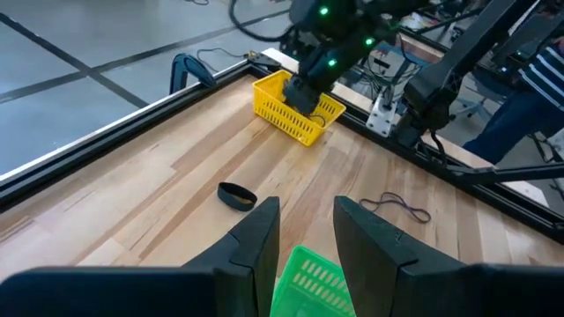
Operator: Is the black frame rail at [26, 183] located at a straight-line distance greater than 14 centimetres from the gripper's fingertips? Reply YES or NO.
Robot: YES.
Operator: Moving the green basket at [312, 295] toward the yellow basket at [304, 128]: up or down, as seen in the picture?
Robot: Up.
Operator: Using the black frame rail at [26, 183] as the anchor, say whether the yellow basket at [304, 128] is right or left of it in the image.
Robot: Right.
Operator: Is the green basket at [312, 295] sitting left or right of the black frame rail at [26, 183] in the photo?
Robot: Right.
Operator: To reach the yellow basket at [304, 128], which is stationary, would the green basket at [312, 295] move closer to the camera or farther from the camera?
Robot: Farther.
